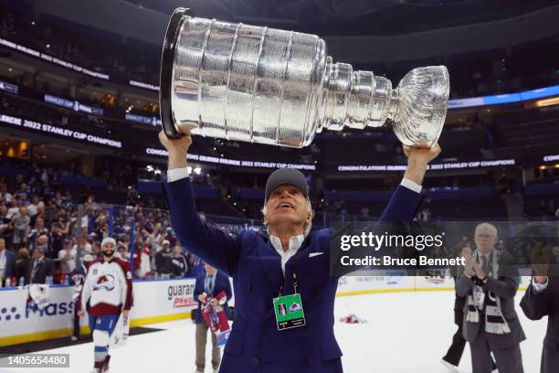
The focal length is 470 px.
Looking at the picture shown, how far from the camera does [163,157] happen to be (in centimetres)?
2605

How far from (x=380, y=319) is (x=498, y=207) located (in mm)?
20800

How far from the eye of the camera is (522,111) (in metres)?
29.8

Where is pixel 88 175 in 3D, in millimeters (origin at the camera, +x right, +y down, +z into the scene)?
(-10125, -604, 25062)

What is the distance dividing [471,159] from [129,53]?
2189 centimetres

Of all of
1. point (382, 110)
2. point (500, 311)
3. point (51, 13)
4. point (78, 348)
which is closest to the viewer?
point (382, 110)

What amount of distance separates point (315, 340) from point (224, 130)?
2.45 ft

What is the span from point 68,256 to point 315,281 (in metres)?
8.30

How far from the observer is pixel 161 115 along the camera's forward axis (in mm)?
1280

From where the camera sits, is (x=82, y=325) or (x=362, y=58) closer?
(x=82, y=325)

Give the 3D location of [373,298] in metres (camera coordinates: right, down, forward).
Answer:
(2.94, 3.51, 14.87)

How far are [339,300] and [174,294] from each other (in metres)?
5.65

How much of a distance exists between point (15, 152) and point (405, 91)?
83.4ft

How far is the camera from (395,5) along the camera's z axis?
27.4 meters

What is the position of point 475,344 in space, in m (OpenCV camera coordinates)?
(1.57, 1.26, 3.79)

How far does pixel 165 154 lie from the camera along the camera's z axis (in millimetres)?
26281

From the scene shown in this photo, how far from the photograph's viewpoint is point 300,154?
31.2m

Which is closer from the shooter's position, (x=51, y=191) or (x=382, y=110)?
(x=382, y=110)

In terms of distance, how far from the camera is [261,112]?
1283 millimetres

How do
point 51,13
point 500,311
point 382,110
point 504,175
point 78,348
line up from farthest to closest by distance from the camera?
point 504,175
point 51,13
point 78,348
point 500,311
point 382,110

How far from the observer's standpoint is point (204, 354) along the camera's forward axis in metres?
5.92

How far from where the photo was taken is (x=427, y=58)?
105ft

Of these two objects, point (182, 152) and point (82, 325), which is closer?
point (182, 152)
